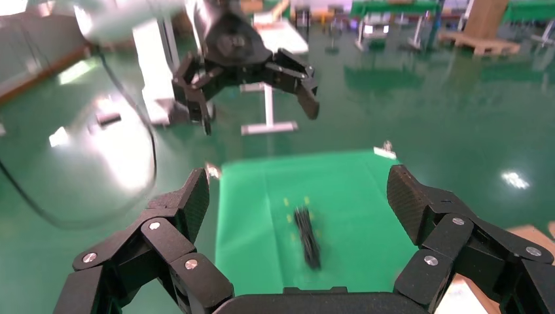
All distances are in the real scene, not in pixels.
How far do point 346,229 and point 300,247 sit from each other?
5.27 inches

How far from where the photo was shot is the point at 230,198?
79.8cm

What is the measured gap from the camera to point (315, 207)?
78.0cm

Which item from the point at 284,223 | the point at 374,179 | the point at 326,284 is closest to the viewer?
the point at 326,284

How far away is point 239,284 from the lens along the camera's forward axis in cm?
59.7

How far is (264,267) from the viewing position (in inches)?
24.73

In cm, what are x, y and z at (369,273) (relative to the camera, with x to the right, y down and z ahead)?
(19.1, 24.1, 60.3)

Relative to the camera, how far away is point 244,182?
2.793 feet

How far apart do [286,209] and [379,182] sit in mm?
307

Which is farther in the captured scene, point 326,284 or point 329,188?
point 329,188

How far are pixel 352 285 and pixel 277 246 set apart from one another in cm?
18.7

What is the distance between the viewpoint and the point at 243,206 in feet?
2.555

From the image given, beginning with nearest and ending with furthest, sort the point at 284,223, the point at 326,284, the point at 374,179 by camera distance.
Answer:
the point at 326,284
the point at 284,223
the point at 374,179

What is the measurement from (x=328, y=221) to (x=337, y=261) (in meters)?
0.126

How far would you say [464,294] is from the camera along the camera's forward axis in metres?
0.562

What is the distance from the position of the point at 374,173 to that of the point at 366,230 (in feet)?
0.816

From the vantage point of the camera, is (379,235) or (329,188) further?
(329,188)

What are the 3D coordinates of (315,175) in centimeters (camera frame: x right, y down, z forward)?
(11.0, 4.8, 88.3)

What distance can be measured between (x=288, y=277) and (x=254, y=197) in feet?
0.860

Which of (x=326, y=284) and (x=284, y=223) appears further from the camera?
(x=284, y=223)

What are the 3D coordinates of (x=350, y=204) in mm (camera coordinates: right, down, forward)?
(196, 122, 787)

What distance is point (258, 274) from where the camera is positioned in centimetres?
61.6

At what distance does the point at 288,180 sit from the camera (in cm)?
86.6
